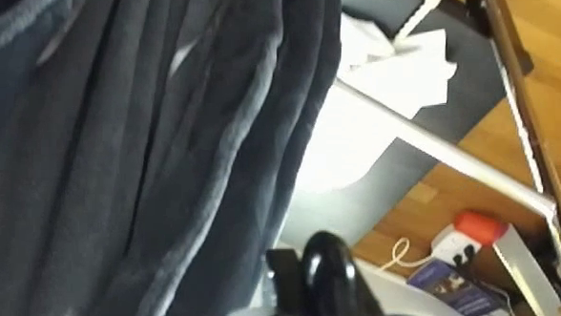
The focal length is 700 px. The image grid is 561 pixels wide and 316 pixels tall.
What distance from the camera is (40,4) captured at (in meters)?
0.45

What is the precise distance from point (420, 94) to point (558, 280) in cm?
105.3

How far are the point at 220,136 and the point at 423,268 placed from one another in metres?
1.67

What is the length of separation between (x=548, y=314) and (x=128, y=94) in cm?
166.8

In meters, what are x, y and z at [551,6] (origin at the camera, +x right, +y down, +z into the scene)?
(0.567, -0.317, 1.630)

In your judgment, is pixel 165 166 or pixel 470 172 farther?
pixel 470 172

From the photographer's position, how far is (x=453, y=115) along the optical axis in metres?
1.25

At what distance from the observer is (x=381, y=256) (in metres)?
2.10

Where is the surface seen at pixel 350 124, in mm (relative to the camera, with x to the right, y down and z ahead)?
(109, -52, 1167)

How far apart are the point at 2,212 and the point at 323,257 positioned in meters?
0.39

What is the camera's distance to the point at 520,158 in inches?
73.25

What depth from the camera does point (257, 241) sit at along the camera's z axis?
540 millimetres

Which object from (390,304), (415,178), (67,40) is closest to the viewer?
(67,40)

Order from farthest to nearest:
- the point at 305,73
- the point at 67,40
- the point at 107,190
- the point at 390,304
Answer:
the point at 390,304 > the point at 305,73 > the point at 67,40 > the point at 107,190

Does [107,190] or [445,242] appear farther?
[445,242]

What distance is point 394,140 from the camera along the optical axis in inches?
49.24

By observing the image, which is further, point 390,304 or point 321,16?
point 390,304

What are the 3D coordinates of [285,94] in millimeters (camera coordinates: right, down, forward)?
(3, -55, 629)

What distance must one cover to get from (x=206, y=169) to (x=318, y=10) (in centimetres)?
31.3

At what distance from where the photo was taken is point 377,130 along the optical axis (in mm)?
1163

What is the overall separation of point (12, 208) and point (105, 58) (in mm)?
154

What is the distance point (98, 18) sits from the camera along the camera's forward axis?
1.920ft

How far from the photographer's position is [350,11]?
1140 mm
